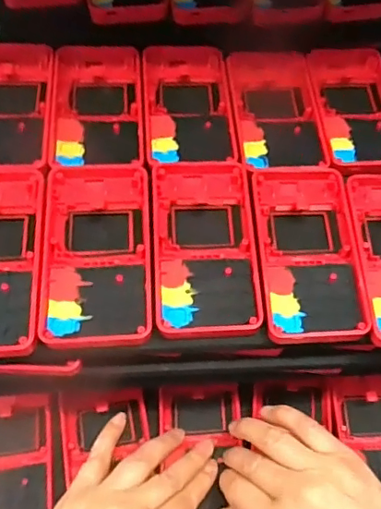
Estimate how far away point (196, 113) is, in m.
0.386
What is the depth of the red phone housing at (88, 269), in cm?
33.1
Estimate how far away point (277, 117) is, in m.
0.397
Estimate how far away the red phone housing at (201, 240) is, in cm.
33.7
